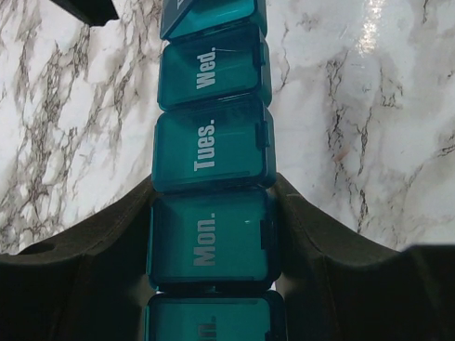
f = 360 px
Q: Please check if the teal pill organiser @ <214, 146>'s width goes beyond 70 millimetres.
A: no
